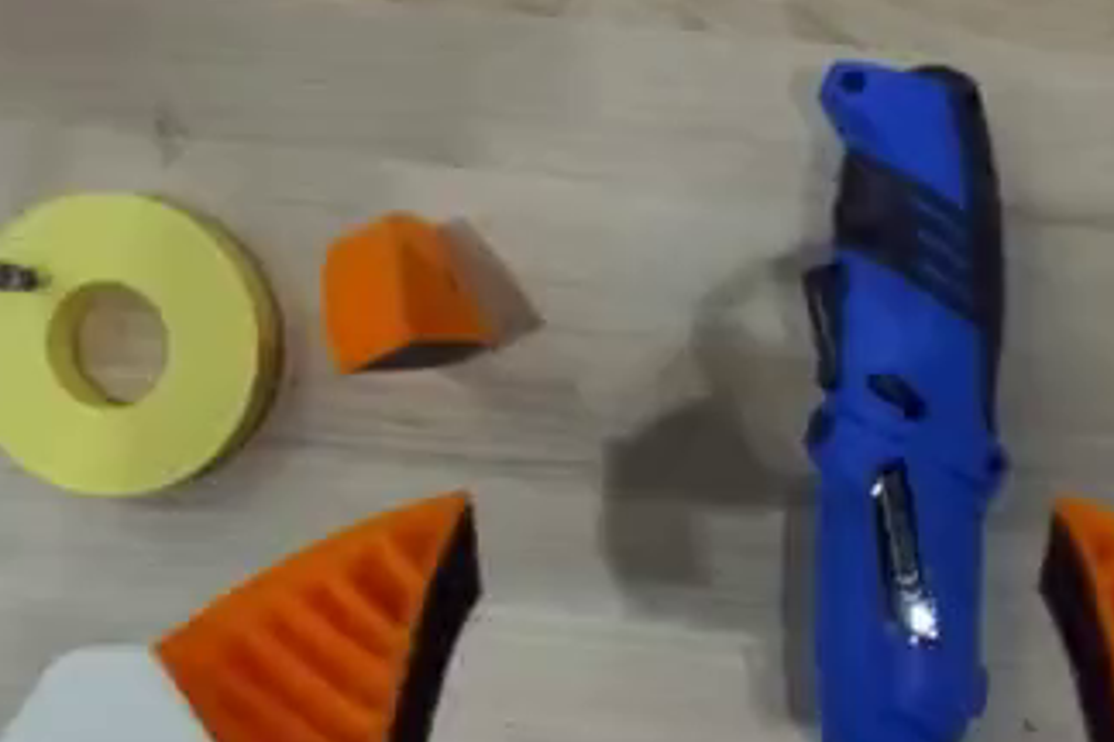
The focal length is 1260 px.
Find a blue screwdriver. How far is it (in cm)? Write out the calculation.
Pixel: (905, 286)
Edges: (820, 471), (1006, 468)
Apparent span = √((1006 - 820)² + (471 - 468)²) = 186 px
Actual span ≈ 5.2 cm
Distance = focal length × actual span / apparent span = 1260 × 5.2 / 186 = 35.2 cm
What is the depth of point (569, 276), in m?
0.379
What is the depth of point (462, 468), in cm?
38.5
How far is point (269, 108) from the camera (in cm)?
37.7
